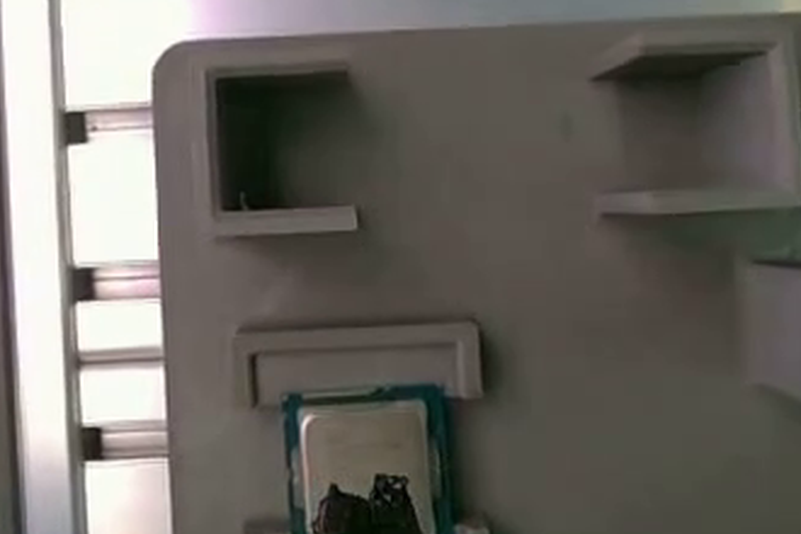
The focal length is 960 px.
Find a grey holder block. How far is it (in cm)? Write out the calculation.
Location: (277, 362)
Endpoints: (233, 370), (478, 359)
Apparent size = √((478 - 233)² + (370 - 359)²) = 245 px
Actual size ≈ 5.7 cm
Depth = focal length × actual size / apparent size = 960 × 5.7 / 245 = 22.3 cm
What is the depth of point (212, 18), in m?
0.245
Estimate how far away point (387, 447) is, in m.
0.220
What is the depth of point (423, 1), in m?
0.245
